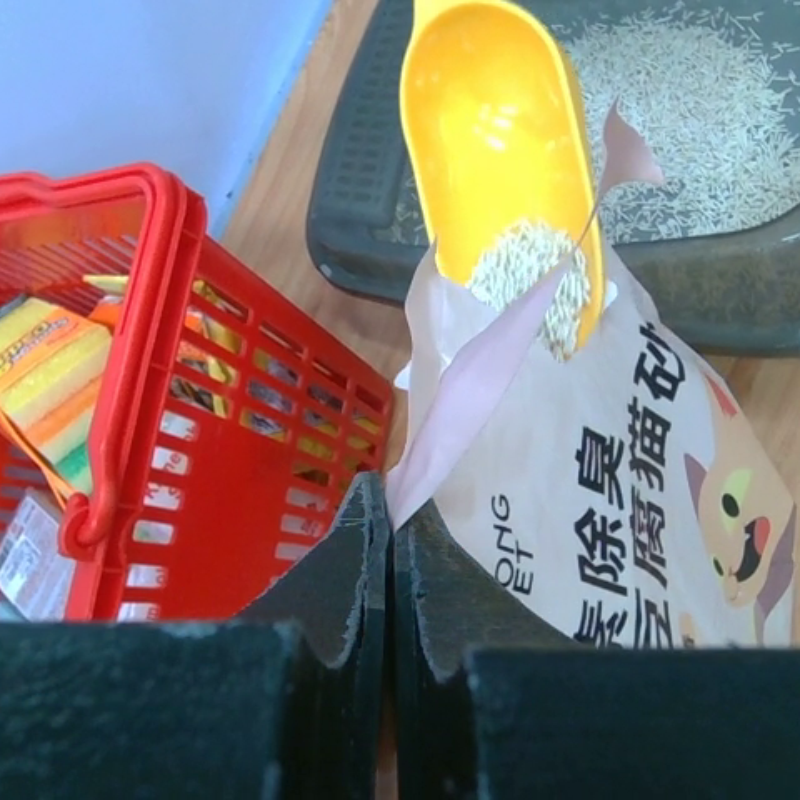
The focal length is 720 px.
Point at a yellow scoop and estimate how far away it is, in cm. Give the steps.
Pixel: (490, 90)
Edges: (409, 149), (584, 108)
Span in the image = sqrt((584 - 409)^2 + (149 - 108)^2) = 180 px
Physical span: about 5.8 cm
Depth = focal length * physical span / span in the image = 720 * 5.8 / 180 = 23.2 cm
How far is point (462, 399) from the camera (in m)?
0.135
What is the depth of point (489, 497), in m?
0.165
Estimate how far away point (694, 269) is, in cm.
30.3
